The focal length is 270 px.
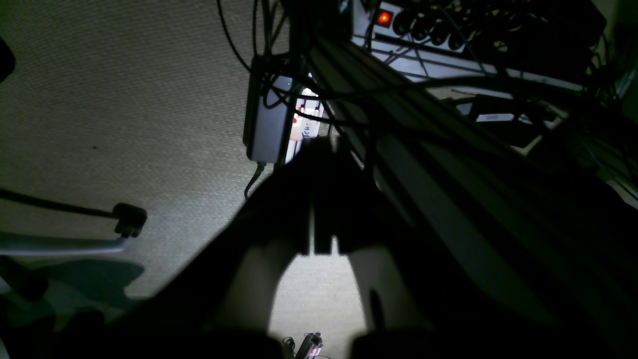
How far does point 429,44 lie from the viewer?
520 mm

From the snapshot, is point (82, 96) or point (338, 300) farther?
point (338, 300)

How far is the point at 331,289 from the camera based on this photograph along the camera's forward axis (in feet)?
3.55

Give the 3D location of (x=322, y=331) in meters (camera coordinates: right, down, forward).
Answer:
(-0.009, 0.681, 1.234)

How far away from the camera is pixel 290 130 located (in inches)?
22.80

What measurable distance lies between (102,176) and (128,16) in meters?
0.38

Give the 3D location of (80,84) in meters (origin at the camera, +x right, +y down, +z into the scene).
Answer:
(-0.489, -0.196, 0.536)

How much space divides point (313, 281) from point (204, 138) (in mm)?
666

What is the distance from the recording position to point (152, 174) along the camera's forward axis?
670mm

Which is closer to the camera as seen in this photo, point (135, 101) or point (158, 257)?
point (135, 101)

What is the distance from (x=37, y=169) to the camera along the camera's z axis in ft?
2.01

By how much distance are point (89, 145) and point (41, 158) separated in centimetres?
11.7

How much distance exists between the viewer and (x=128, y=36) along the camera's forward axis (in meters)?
0.51

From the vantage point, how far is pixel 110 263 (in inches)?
31.95

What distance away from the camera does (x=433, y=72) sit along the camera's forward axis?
0.55 metres

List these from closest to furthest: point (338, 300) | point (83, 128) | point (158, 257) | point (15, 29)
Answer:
point (15, 29) → point (83, 128) → point (158, 257) → point (338, 300)

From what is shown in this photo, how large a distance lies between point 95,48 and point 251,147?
0.34 m

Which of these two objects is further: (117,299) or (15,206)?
(117,299)

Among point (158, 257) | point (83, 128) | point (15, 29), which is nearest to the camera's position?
point (15, 29)

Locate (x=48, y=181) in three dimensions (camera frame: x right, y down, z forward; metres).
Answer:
(-0.658, -0.002, 0.635)

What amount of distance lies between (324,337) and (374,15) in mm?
1293

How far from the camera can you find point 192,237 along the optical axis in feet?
2.65

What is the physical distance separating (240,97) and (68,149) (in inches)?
16.05
